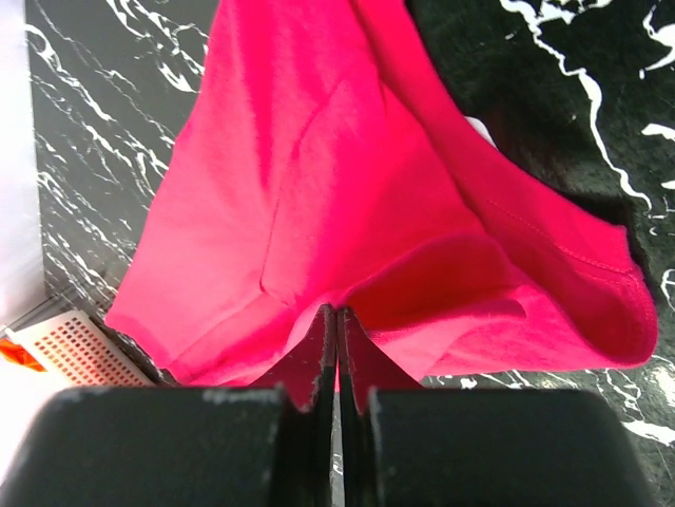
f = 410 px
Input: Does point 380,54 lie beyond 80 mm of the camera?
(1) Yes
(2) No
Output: 1
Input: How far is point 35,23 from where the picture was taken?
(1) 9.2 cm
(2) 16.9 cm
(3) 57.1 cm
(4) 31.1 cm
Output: 4
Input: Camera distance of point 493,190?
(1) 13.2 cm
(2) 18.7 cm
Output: 2
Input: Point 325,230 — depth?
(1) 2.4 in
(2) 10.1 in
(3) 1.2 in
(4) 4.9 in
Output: 2
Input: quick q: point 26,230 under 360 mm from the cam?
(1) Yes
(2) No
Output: 2
